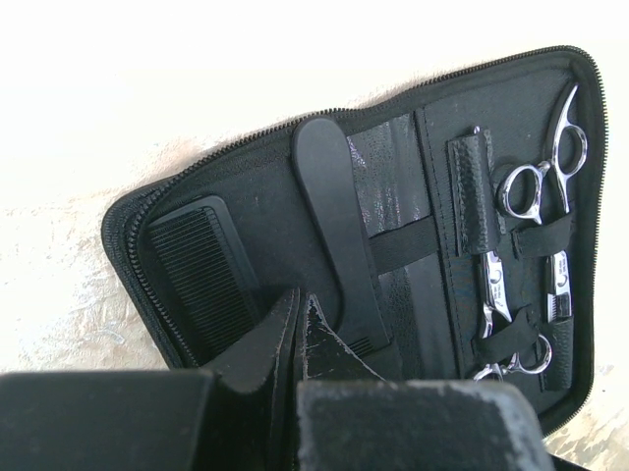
From the camera's viewpoint, is the spot at (384, 282) closer in than the spot at (248, 26)? Reply YES or NO.
=> NO
How far off is the spot at (607, 412) from whoever took this picture? Use inches.
=> 11.6 inches
depth of the spot at (188, 261)
Use inches.
=> 5.2 inches
Looking at this photo, is the spot at (82, 267) farther from the camera than the spot at (524, 195)? Reply YES or NO.
=> NO
how far away is the spot at (524, 195) from the spot at (82, 267)
Use inches.
=> 7.3 inches
Distance of the spot at (240, 227) from the lens? Use inches.
=> 5.4 inches
The spot at (188, 261) and the spot at (240, 227): distance? Use inches.
=> 0.8 inches
